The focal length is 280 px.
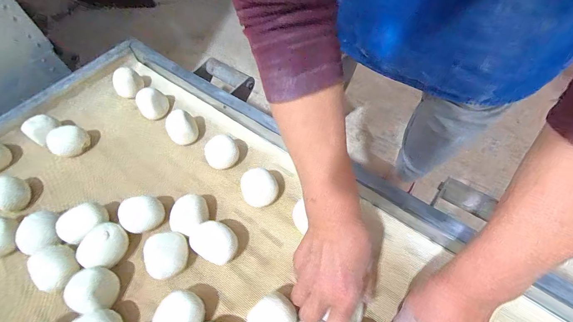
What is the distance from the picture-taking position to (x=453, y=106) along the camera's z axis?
43.2 centimetres

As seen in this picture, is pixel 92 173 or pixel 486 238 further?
pixel 92 173

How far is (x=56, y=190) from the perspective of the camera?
439 mm

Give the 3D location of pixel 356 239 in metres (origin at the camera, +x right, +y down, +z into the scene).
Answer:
(0.069, 0.078, 0.273)

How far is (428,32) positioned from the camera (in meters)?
0.383

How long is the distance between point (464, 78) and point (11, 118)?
700 millimetres

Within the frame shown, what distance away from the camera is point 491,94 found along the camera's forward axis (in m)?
0.377

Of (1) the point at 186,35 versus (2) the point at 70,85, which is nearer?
(2) the point at 70,85

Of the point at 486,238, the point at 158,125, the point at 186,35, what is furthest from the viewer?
the point at 186,35

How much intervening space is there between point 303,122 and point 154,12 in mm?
1058

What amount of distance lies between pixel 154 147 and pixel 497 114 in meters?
0.558

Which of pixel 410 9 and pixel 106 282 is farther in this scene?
pixel 410 9

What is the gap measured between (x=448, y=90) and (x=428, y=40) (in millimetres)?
76

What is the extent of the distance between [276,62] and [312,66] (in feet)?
0.102

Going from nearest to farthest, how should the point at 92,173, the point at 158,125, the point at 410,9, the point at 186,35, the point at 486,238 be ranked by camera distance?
the point at 486,238, the point at 410,9, the point at 92,173, the point at 158,125, the point at 186,35

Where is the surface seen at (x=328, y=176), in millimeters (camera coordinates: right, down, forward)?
(40, 14, 264)

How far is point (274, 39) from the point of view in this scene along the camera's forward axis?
0.764ft

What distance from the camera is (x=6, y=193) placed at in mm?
408

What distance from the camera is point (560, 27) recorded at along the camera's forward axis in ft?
0.986

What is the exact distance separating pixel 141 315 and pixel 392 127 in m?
0.745

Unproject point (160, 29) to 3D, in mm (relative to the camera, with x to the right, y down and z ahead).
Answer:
(-471, -493, 1034)

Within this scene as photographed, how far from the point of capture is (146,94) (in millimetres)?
489

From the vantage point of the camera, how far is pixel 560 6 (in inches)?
11.28
